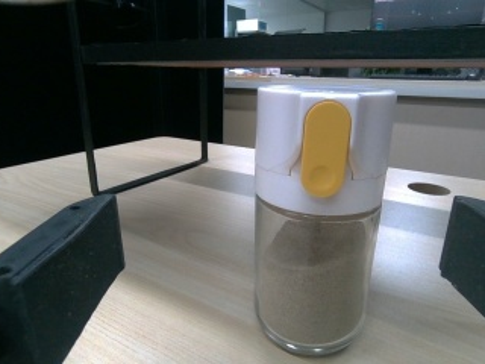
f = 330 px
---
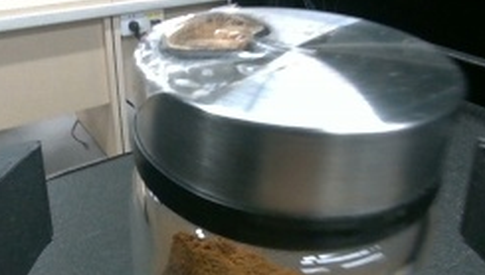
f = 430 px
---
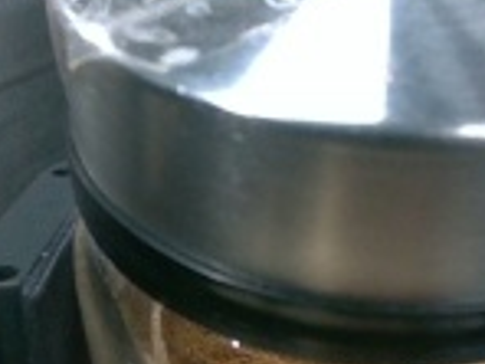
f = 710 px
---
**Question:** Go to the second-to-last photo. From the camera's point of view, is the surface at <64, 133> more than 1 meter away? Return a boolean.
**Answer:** true

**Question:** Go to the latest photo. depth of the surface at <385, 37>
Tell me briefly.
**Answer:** Estimated at 0.058 meters.

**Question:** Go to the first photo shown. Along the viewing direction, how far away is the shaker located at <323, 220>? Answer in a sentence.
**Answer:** The shaker located at <323, 220> sits about 0.169 meters away.

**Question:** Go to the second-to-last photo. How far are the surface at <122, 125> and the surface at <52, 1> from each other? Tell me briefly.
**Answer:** Best guess: 0.574 meters.

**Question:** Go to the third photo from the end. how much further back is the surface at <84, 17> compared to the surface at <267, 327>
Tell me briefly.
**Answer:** 1.210 meters more distance.

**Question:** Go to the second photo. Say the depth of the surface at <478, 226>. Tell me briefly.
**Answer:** Roughly 0.098 meters.

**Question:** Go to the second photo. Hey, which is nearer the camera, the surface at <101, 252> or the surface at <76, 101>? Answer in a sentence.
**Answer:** The closer one is the surface at <101, 252>.

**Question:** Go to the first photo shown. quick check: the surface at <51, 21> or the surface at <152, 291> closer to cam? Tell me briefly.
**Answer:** The surface at <152, 291>.

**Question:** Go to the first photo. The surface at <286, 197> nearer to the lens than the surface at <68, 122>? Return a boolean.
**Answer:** true

